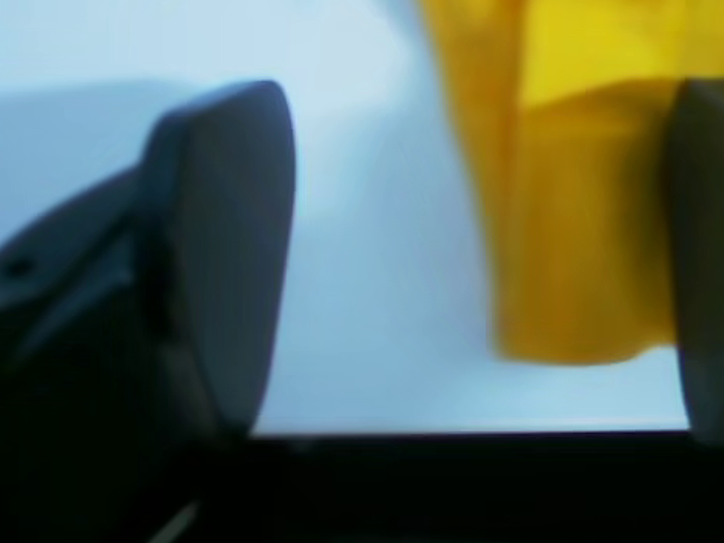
Prompt: Pixel (494, 294) is how far from the camera?
Response: 5.2 in.

Prompt: How far off is pixel (151, 203) from whoever took this picture?
Response: 3.3 in.

Prompt: Give me the depth of pixel (13, 251).
Response: 3.4 in.

Prompt: Which is at less depth: pixel (67, 343) or pixel (270, 198)?
Response: Pixel (67, 343).

Prompt: Any idea how far pixel (151, 203) is from pixel (494, 294)?
Response: 2.5 in.

Prompt: Pixel (514, 403) is how far from the camera?
Response: 5.4 in.

Prompt: Depth estimate for pixel (365, 282), please.
Response: 5.5 in.

